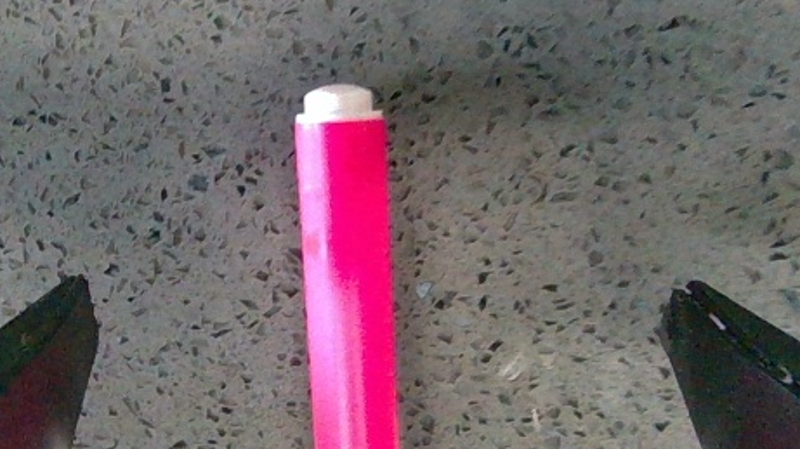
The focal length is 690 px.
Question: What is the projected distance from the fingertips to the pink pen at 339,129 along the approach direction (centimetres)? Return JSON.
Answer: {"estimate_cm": 2.5}

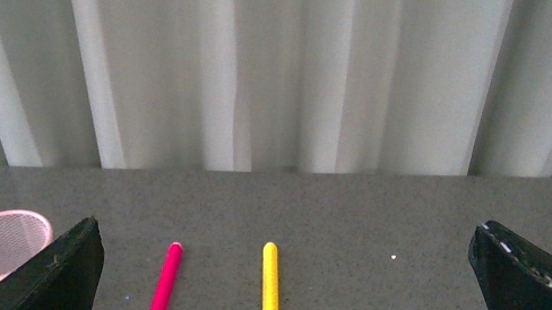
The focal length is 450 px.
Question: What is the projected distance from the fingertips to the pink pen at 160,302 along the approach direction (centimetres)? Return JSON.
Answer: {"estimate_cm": 21.7}

